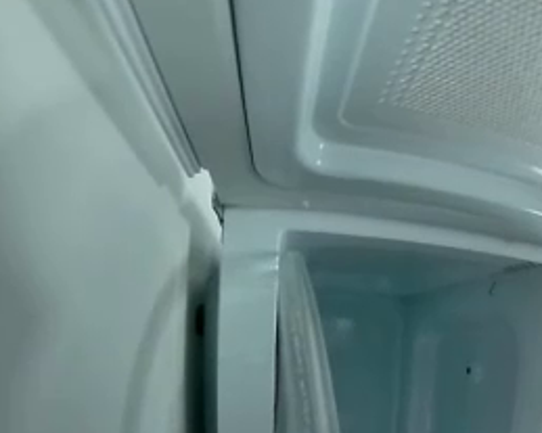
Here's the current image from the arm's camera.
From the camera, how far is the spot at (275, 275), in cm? 15.4 centimeters
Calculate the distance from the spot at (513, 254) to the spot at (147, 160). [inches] 7.5 inches
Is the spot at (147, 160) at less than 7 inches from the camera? Yes
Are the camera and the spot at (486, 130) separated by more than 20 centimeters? No
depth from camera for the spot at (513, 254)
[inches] 6.1 inches
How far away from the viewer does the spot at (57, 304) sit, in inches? 2.7 inches
